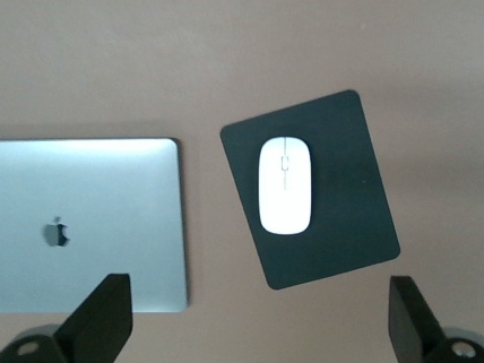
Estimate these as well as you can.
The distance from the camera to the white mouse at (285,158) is 49cm.
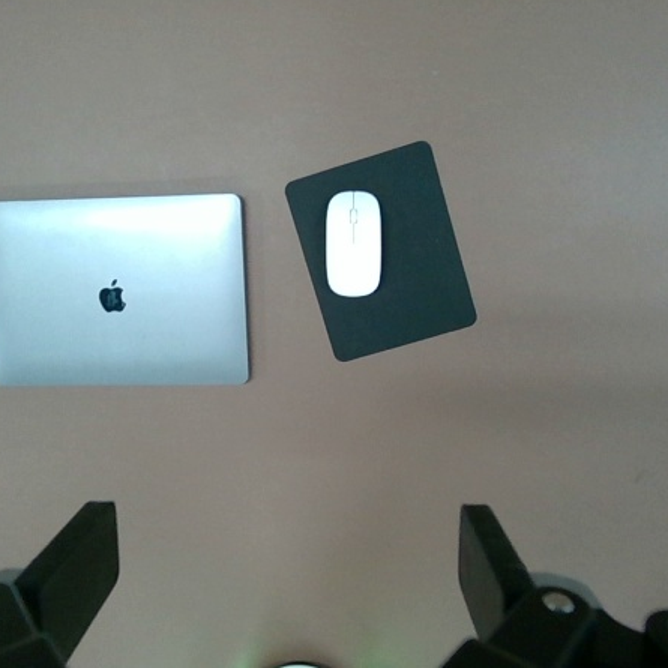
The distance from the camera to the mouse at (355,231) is 62cm.
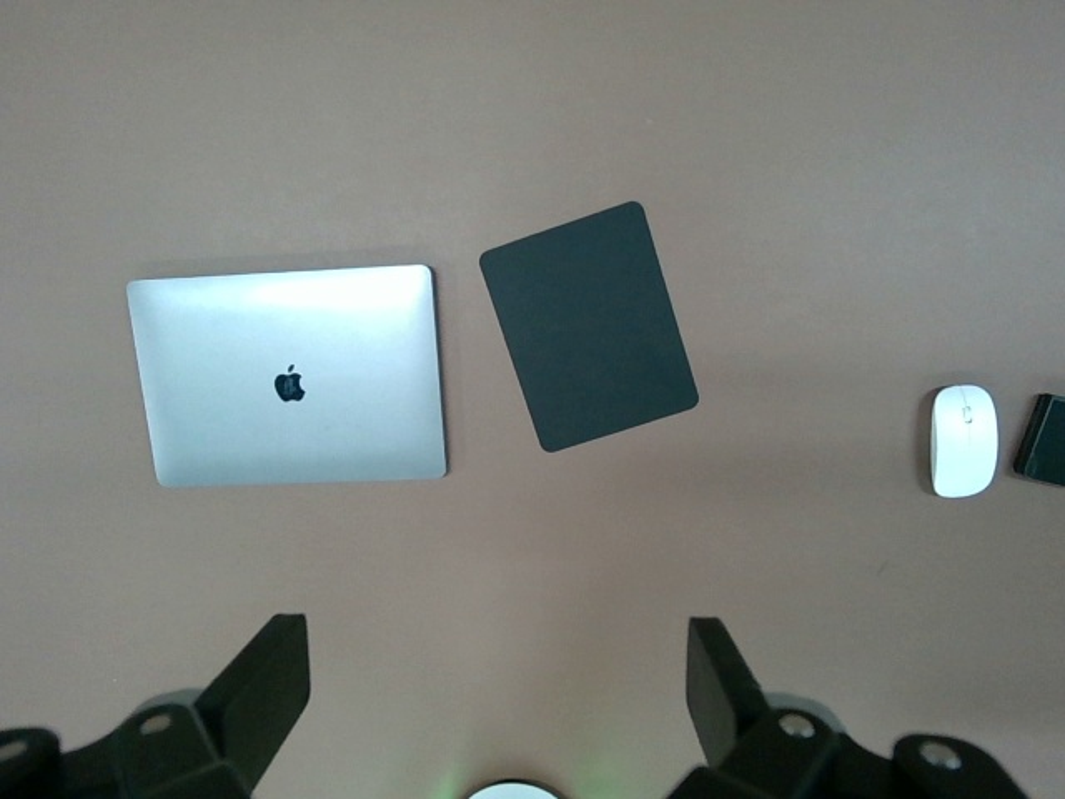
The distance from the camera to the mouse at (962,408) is 62cm.
